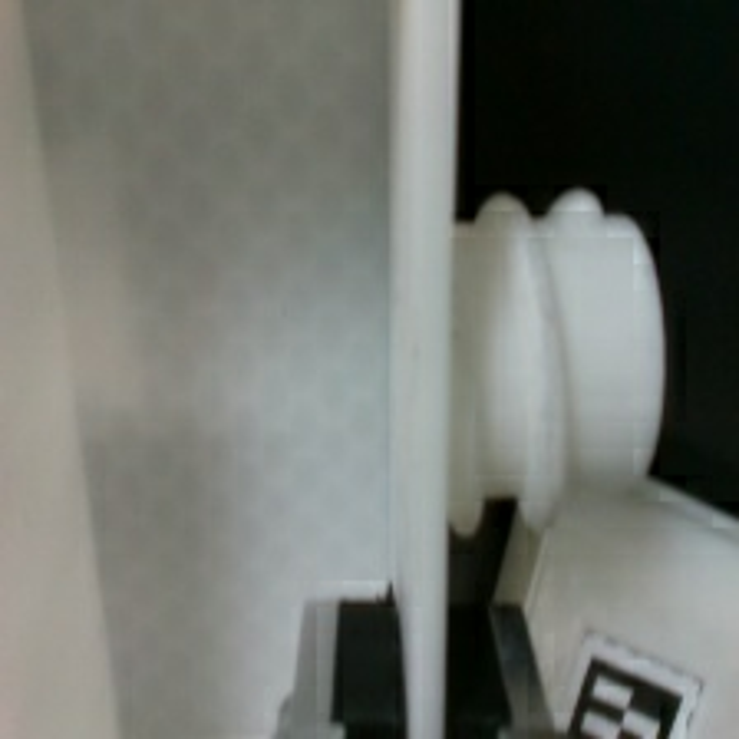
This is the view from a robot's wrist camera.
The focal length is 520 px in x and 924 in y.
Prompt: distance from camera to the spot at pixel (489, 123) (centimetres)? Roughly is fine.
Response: I'd say 9 centimetres.

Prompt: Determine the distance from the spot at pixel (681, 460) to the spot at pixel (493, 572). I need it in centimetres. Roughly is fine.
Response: The distance is about 4 centimetres.

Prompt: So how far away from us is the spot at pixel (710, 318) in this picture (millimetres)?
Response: 100 millimetres from the camera.

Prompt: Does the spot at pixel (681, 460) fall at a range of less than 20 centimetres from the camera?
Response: Yes

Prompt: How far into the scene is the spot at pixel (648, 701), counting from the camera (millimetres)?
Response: Somewhere near 102 millimetres.

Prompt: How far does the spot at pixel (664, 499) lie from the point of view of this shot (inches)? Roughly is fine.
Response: 4 inches, roughly.

